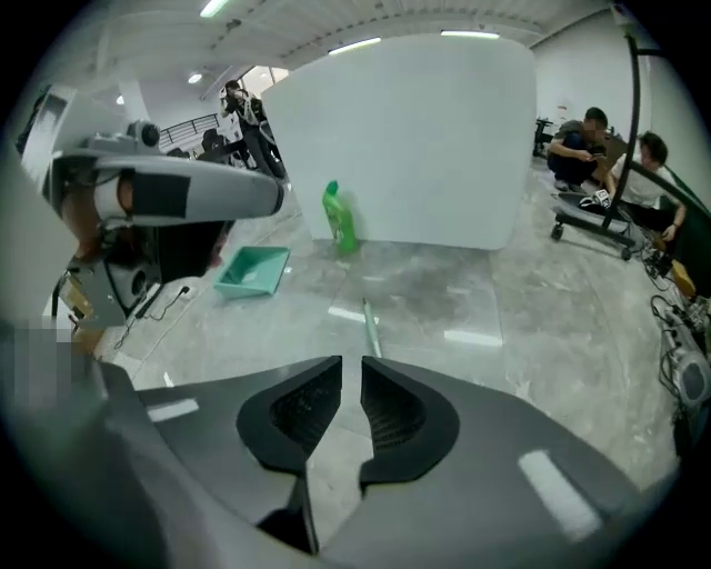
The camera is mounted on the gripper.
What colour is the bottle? The bottle is green.
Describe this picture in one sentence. A wide-angle view over a dark gripper shows a shiny grey floor with a green bottle, a teal tray and a thin stick-like object in front of a large white panel, with people in the background.
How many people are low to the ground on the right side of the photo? There are two people there.
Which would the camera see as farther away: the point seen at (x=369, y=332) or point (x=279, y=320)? point (x=279, y=320)
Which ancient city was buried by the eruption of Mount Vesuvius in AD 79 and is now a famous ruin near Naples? It was Pompeii.
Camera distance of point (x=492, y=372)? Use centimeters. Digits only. 24.7
